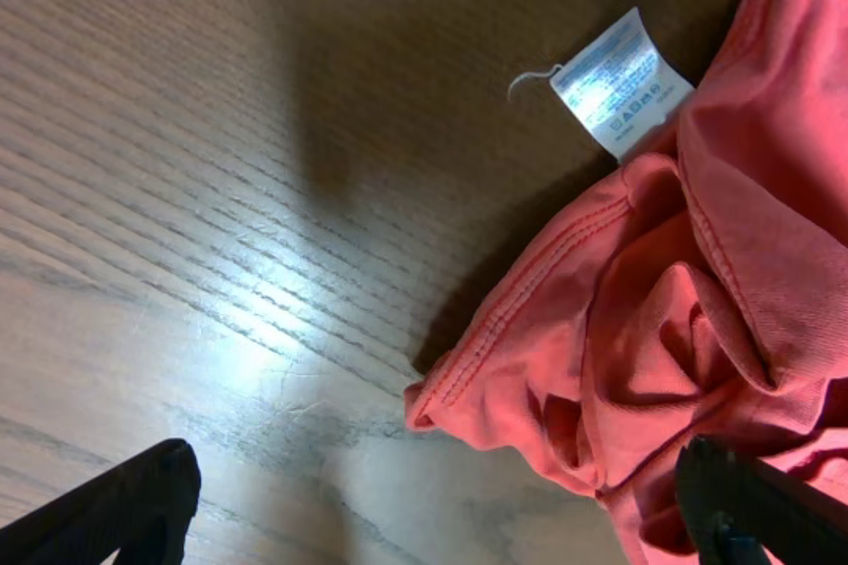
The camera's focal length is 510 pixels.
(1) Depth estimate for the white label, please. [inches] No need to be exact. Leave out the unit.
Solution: 6
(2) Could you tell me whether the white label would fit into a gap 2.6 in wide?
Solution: yes
